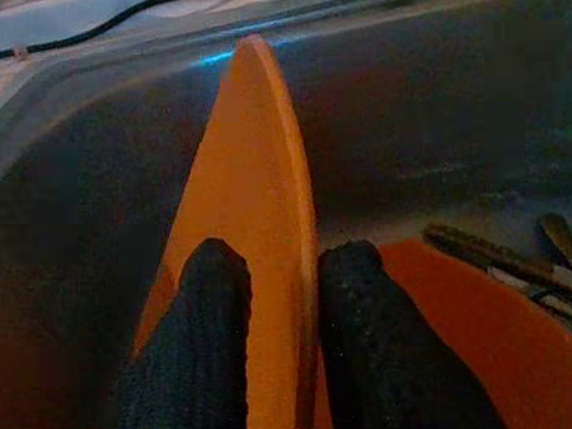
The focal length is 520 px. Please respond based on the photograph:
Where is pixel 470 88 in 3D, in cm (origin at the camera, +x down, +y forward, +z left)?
(-8.0, 33.9, -11.7)

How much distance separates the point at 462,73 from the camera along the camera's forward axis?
0.333 metres

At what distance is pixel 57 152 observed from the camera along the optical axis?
11.41 inches

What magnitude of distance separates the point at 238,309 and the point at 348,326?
0.65 inches

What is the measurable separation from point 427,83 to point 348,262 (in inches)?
10.99

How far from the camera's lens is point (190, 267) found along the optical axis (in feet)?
0.282

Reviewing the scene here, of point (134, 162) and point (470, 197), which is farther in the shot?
point (470, 197)

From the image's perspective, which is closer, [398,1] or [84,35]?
[398,1]

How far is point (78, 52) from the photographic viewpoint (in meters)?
0.374

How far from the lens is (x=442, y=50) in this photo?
326 mm

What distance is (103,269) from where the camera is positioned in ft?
1.028

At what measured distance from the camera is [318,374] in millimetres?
88

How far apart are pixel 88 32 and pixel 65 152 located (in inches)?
5.91

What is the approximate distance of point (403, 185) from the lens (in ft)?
1.244

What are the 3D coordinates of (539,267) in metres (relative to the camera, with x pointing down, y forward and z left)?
(0.038, 0.370, -0.177)

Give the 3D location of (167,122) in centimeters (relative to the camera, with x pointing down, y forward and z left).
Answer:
(-6.1, 33.3, 7.9)

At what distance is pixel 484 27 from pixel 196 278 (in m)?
0.298

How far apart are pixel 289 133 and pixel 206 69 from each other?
9.26 inches

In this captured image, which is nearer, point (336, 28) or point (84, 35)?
point (336, 28)

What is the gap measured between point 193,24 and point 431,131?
0.615 feet

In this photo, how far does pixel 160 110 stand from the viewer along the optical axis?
12.97 inches
